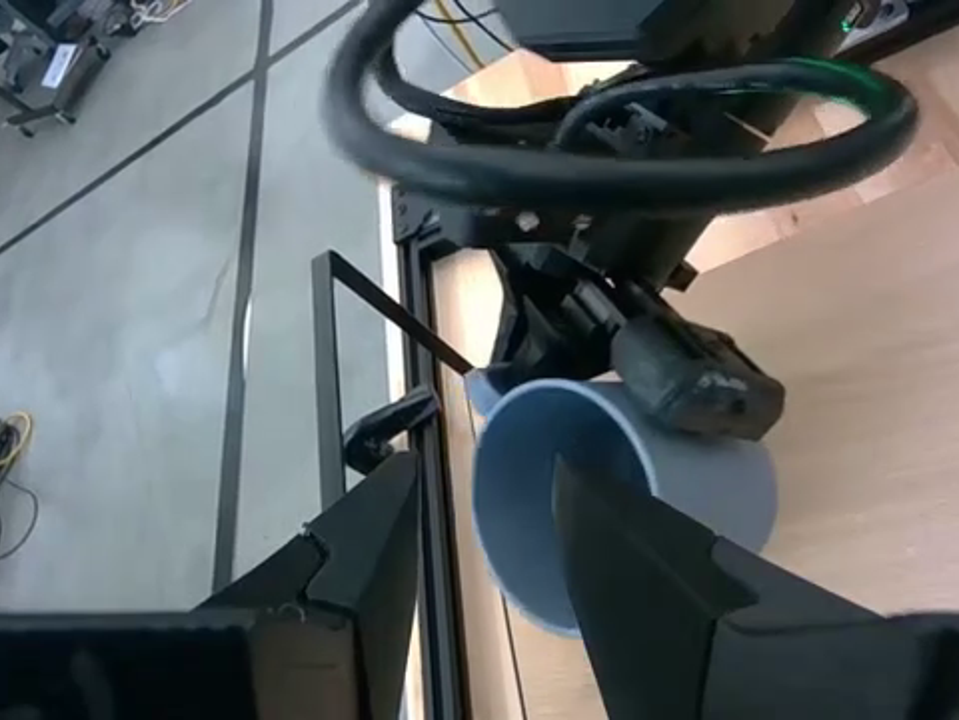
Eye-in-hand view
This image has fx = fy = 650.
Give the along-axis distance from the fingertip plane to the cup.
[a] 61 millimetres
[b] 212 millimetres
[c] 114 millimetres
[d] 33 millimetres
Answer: c
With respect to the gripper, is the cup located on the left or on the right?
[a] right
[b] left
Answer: a
